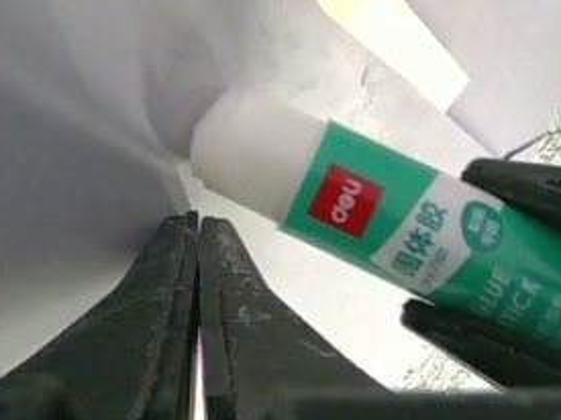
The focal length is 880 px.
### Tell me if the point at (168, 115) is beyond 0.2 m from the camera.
no

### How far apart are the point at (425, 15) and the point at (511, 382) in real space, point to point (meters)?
0.084

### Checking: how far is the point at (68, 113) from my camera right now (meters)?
0.126

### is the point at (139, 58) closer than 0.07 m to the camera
no

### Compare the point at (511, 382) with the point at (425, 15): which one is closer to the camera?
point at (511, 382)

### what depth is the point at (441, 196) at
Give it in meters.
0.137

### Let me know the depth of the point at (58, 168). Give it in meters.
0.129

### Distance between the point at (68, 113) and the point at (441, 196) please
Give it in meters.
0.058

